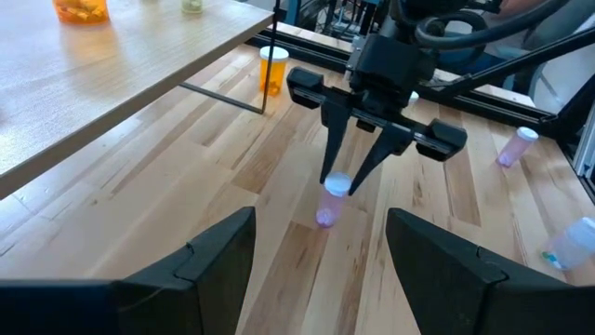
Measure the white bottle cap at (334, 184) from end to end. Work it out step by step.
Real size ≈ 2.5 cm
Opposite edges: (324, 184), (350, 184)
Size in pixels = 350 - 324 = 26 px
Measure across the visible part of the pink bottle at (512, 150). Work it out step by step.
Real size ≈ 6.5 cm
Opposite edges: (500, 164), (531, 130)
Size in pixels = sqrt((531 - 500)^2 + (164 - 130)^2) = 46 px
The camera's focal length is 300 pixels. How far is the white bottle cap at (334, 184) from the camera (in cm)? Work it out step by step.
Distance = focal length * real size / size in pixels = 300 * 2.5 / 26 = 28.8 cm
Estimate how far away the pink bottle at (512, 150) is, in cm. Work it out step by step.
Distance = focal length * real size / size in pixels = 300 * 6.5 / 46 = 42.4 cm
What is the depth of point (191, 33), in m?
0.280
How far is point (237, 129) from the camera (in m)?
0.421
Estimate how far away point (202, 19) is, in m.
0.312
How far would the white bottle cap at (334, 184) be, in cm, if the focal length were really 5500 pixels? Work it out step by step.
Distance = focal length * real size / size in pixels = 5500 * 2.5 / 26 = 528.8 cm
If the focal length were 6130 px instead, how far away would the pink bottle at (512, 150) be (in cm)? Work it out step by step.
Distance = focal length * real size / size in pixels = 6130 * 6.5 / 46 = 866.2 cm
